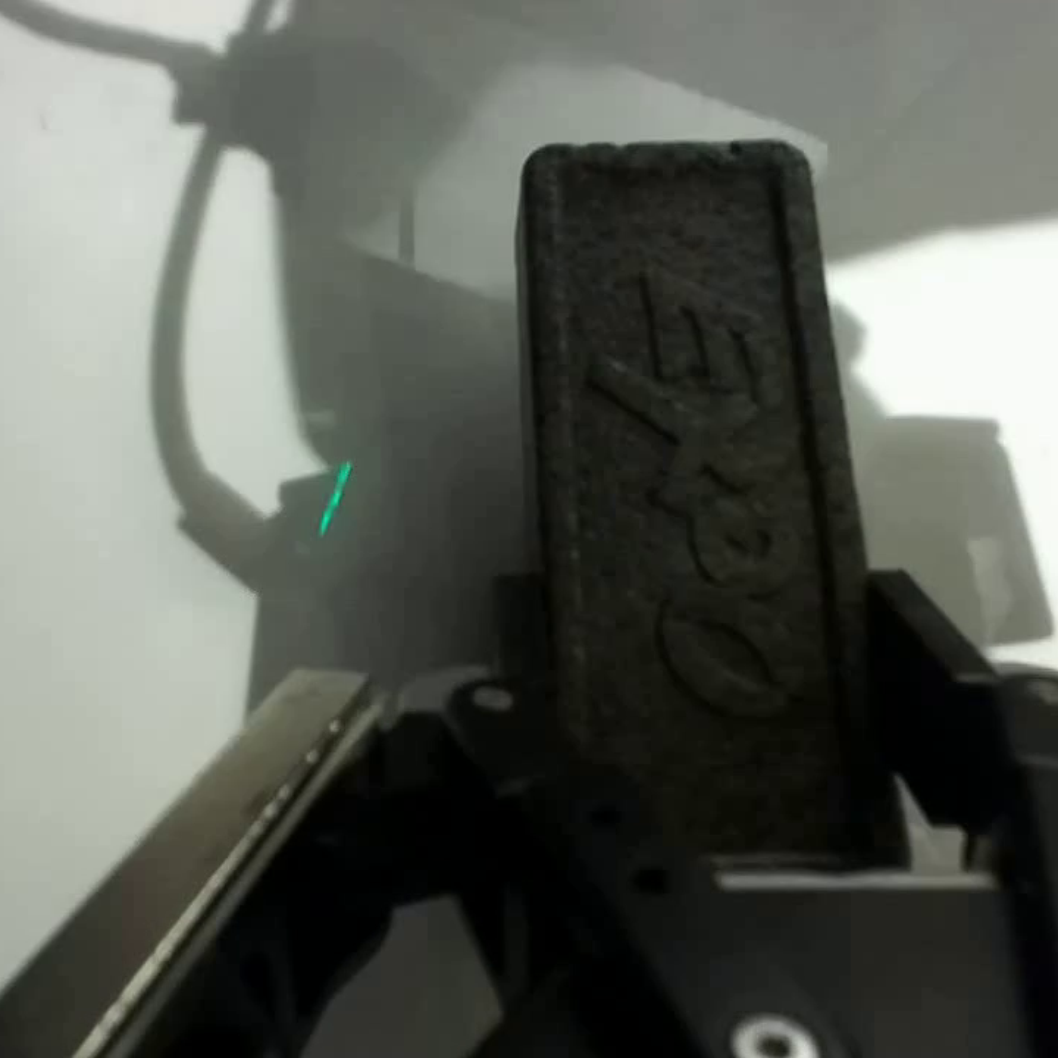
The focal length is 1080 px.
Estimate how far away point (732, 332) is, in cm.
16.8
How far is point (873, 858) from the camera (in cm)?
14.5
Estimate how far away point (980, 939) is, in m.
0.09
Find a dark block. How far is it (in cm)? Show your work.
Location: (688, 475)
Edges: (540, 526), (853, 486)
Span in the image = √((853 - 540)² + (526 - 486)²) = 316 px
Real span ≈ 4.7 cm
Depth = focal length × real span / span in the image = 1080 × 4.7 / 316 = 16.1 cm
